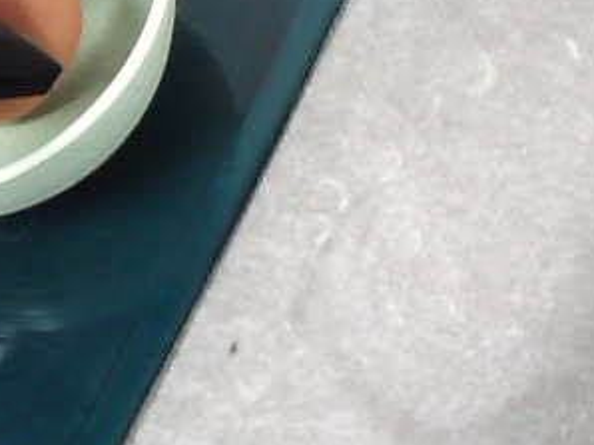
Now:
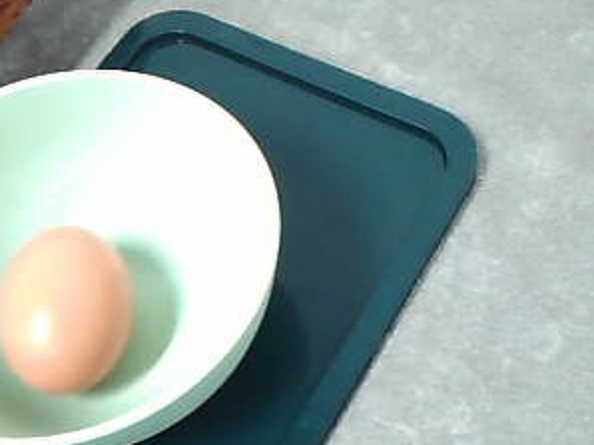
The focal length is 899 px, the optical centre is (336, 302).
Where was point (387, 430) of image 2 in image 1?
[312, 184]
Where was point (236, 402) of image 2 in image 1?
[145, 168]
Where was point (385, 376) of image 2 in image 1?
[306, 126]
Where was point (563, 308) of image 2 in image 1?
[495, 34]
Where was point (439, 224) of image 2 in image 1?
out of view
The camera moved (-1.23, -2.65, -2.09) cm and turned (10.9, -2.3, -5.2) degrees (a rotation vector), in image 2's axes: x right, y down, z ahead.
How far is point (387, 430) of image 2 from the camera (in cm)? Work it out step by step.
In image 1: (312, 184)
Lens distortion: small
Corrected for the turn = (312, 184) rotated by (-10.9, 2.3, 5.2) degrees = (351, 356)
Parallax in y = 356 − 430 = -74 px
Pixels from centre = 356 − 302 = 54 px
Depth = (focal length × move down − pixels from centre × move ahead) ÷ parallax = (899 × (-2.65) − 54 × (-2.09)) ÷ (-74) = (-2382.35 − (-112.86)) ÷ (-74) = -2269.49 ÷ (-74) = 30.7 cm
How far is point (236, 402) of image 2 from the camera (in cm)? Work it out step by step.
In image 1: (145, 168)
Lens distortion: small
Corrected for the turn = (145, 168) rotated by (-10.9, 2.3, 5.2) degrees = (189, 325)
Parallax in y = 325 − 402 = -77 px
Pixels from centre = 325 − 302 = 23 px
Depth = (focal length × move down − pixels from centre × move ahead) ÷ parallax = (899 × (-2.65) − 23 × (-2.09)) ÷ (-77) = (-2382.35 − (-48.07)) ÷ (-77) = -2334.28 ÷ (-77) = 30.3 cm
